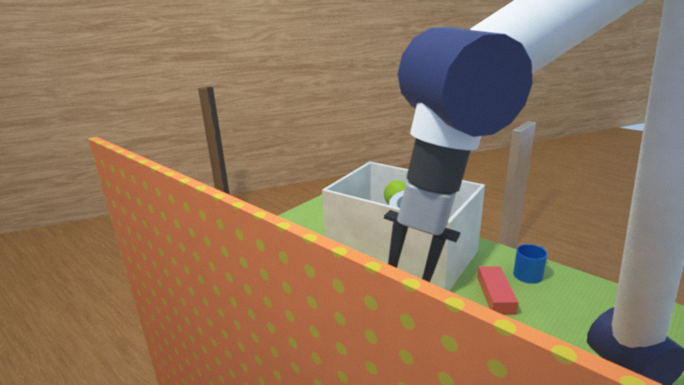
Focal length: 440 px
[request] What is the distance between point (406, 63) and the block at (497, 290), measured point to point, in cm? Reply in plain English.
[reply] The block at (497, 290) lies at a distance from point (406, 63) of about 78.0 cm.
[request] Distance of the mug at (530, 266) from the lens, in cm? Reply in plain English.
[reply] The camera sees the mug at (530, 266) at a depth of 115.9 cm.
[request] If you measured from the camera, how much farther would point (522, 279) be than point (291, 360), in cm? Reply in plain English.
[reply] The front-to-back separation from point (291, 360) back to point (522, 279) is 44.4 cm.
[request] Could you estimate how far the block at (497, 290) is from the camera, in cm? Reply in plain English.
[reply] The estimated depth of the block at (497, 290) from the camera is 109.6 cm.
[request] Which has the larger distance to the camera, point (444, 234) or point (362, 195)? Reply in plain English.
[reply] In terms of distance to the camera, between point (444, 234) and point (362, 195) the larger belongs to point (362, 195).
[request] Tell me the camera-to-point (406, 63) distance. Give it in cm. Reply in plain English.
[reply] The estimated depth of point (406, 63) from the camera is 49.7 cm.
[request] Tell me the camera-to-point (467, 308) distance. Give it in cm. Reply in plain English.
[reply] The camera sees point (467, 308) at a depth of 45.4 cm.
